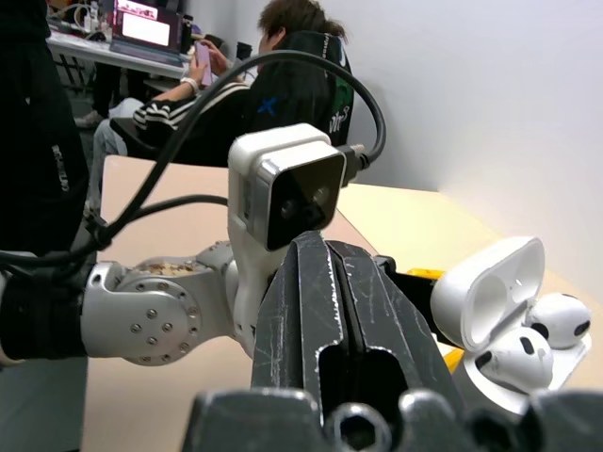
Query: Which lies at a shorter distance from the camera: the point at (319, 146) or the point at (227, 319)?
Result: the point at (319, 146)
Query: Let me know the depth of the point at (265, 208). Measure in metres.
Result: 0.158 m
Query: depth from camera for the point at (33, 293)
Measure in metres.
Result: 0.208 m
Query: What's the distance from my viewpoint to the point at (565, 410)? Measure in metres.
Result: 0.044 m
